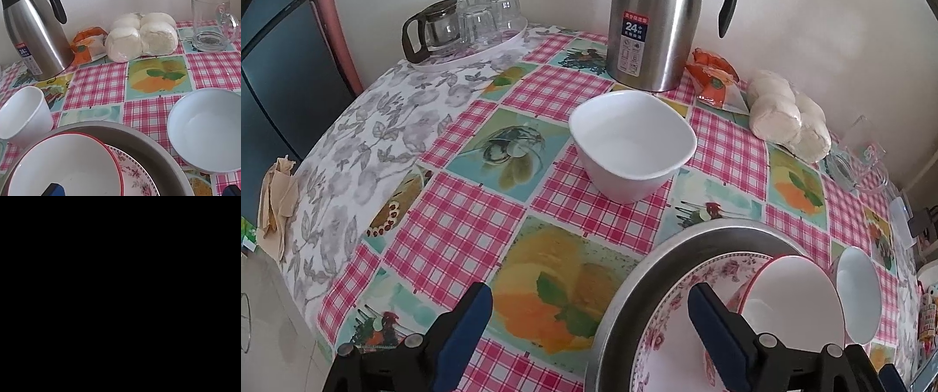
the round white bowl at 215,128 depth from viewpoint = 21.5 centimeters
line length the steel basin at 178,177 to the red-rimmed white bowl at 77,177 = 11.5 centimeters
depth reading for the steel basin at 178,177 = 15.8 centimeters
the red-rimmed white bowl at 77,177 distance to camera = 20.0 centimeters
